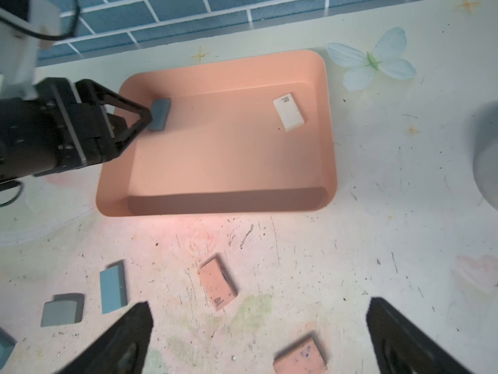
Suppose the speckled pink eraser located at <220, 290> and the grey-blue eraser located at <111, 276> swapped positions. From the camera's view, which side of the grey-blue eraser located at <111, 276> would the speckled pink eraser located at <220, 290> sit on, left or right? left
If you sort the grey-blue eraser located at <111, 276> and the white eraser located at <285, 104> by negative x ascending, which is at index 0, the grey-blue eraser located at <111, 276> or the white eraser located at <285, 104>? the white eraser
